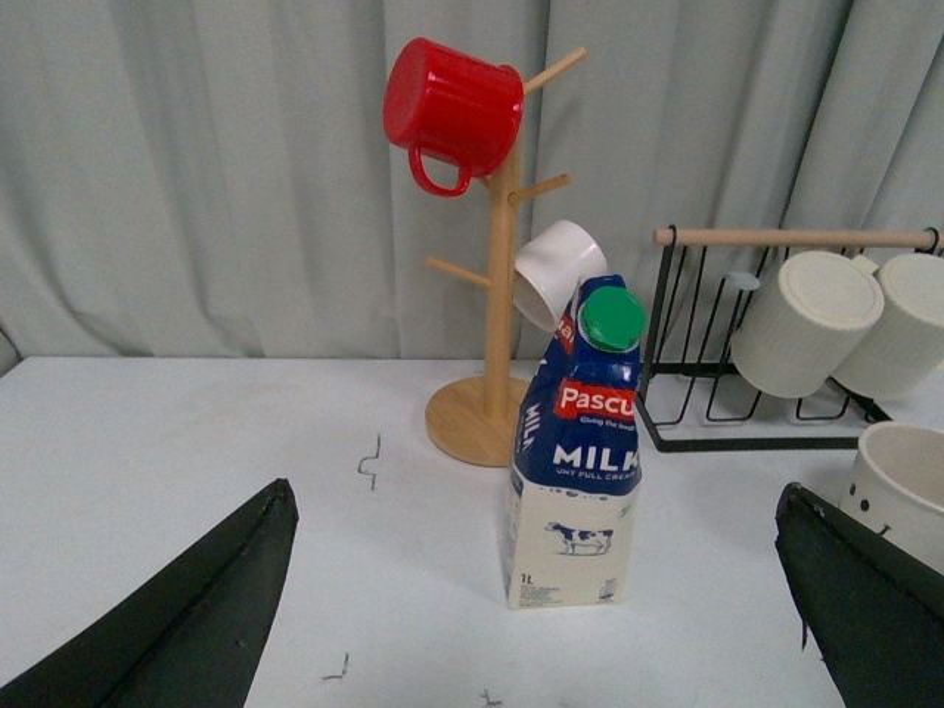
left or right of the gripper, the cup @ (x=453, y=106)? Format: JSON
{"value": "left"}
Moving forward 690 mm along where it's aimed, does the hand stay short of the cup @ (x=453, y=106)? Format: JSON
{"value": false}
